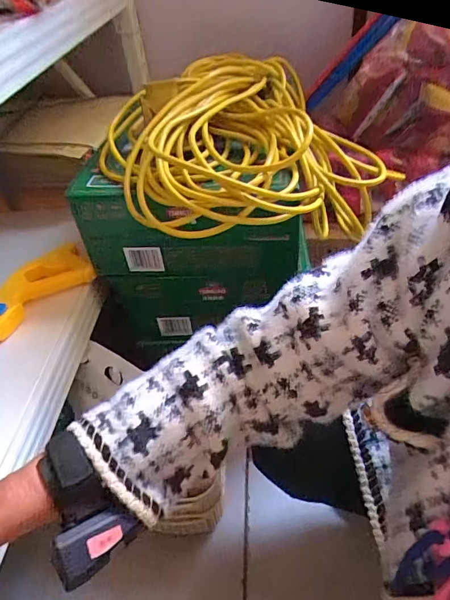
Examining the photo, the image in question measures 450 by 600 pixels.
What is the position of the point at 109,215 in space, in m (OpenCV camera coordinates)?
(-0.136, -0.100, 0.494)

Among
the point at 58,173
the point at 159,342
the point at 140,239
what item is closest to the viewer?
the point at 140,239

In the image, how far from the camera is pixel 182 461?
33.3cm

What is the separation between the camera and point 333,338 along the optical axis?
11.02 inches

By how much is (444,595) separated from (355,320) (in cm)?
16.5

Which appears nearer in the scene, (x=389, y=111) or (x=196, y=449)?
(x=196, y=449)

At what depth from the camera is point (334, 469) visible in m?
0.623

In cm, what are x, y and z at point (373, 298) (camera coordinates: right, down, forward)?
(9.6, -0.1, 27.2)

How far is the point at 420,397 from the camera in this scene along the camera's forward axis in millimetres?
257

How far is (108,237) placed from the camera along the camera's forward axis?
51.4 cm

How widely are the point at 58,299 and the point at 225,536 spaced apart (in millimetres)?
440

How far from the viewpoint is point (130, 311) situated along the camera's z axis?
23.74 inches

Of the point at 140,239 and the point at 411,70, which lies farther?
the point at 411,70

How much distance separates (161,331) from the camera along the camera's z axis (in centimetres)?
61.7

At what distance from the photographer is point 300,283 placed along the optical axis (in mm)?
320

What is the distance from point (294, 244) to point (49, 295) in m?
0.332

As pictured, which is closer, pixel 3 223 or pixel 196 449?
pixel 196 449

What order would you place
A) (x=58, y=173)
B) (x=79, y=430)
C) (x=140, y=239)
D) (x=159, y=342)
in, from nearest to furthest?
(x=79, y=430), (x=140, y=239), (x=159, y=342), (x=58, y=173)

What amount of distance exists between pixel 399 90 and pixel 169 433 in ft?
2.207

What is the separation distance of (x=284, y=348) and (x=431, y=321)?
0.109 m

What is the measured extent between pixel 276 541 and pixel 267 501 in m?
0.056

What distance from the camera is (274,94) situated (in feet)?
1.884

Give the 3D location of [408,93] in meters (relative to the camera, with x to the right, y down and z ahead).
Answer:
(0.305, -0.343, 0.695)
